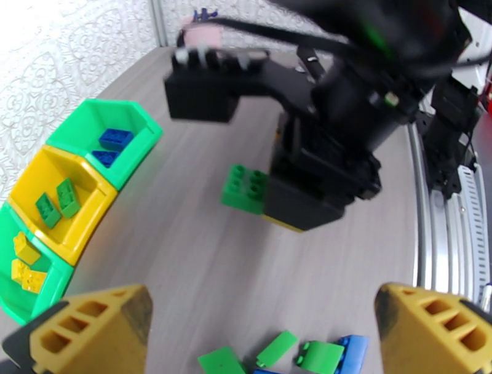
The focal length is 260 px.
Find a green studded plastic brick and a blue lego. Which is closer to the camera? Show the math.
Green studded plastic brick: at (243, 191), depth ≈ 21.0 cm
Blue lego: at (354, 343), depth ≈ 18.2 cm
Comparison: 18.2 < 21.0
Closer: blue lego
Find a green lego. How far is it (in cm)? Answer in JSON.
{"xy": [221, 361], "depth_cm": 17.9}
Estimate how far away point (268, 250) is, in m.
0.279
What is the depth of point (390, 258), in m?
0.261
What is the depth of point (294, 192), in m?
0.158
